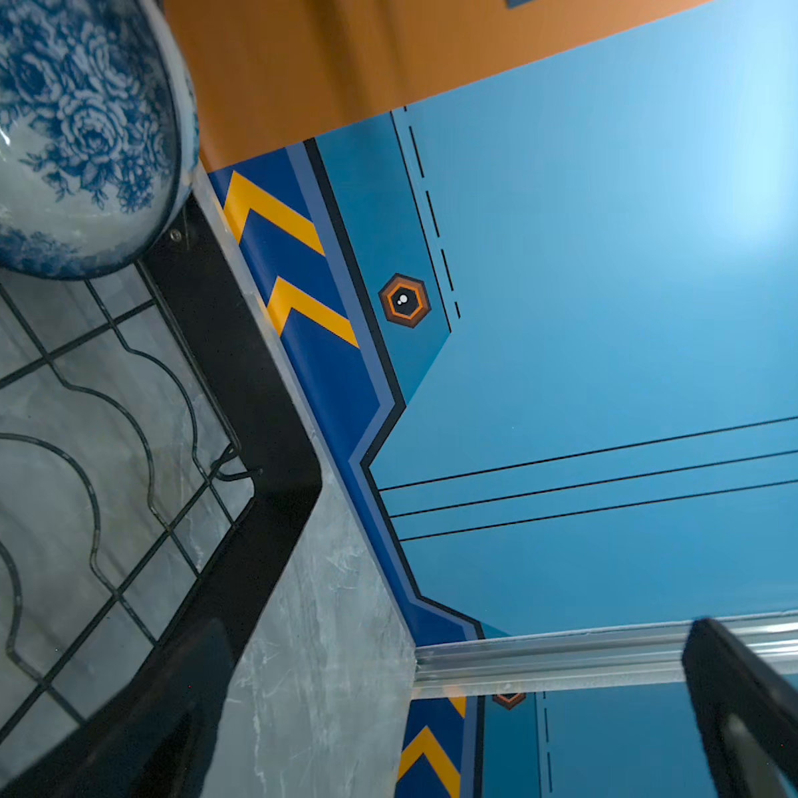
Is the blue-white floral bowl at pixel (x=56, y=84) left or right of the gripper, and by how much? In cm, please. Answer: Estimate: 16.0 centimetres left.
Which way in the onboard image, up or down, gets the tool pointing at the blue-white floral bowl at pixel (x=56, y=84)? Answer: Move the hand up.
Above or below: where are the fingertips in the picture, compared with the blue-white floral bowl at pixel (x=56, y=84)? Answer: In the picture, the fingertips are below the blue-white floral bowl at pixel (x=56, y=84).
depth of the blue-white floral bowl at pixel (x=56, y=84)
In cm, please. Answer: Looks like 17.7 centimetres.
